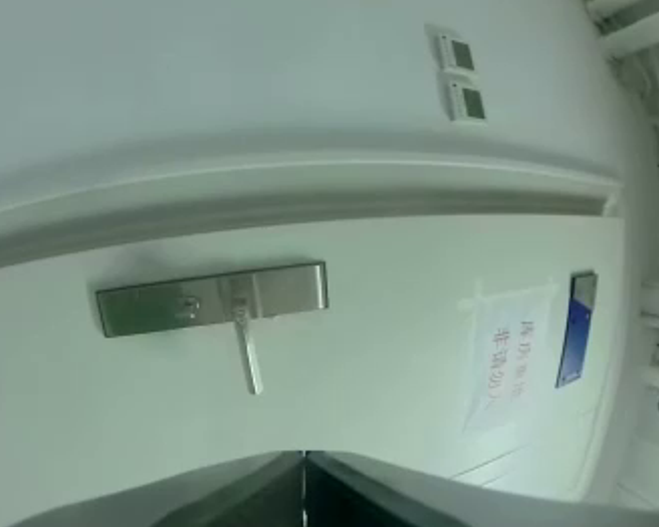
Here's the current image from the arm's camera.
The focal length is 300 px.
**Question:** Find the distance between the surface at column 149, row 93 and the camera. (in centimeters)
**Answer:** 47.2 cm

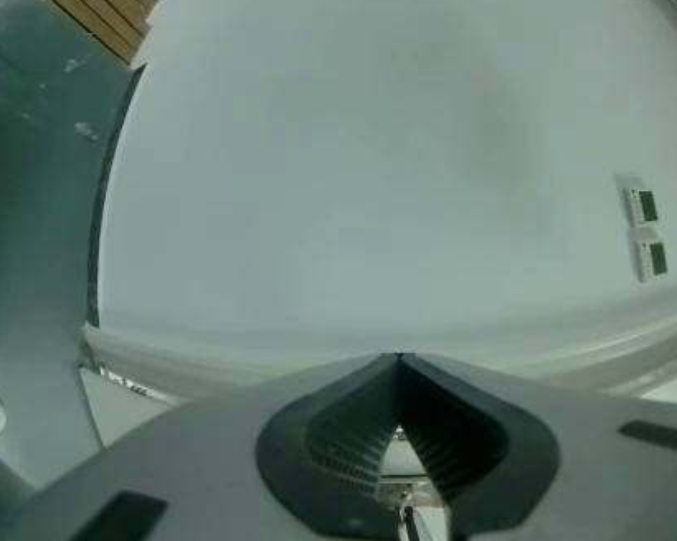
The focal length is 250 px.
**Question:** Find the distance between the surface at column 504, row 200 and the camera. (in centimeters)
**Answer:** 38.5 cm

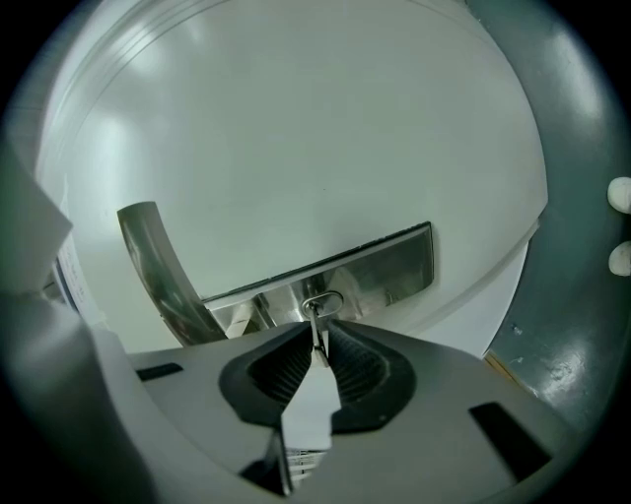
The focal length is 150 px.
**Question:** Find the distance between the surface at column 411, row 132 and the camera. (in centimeters)
**Answer:** 11.8 cm

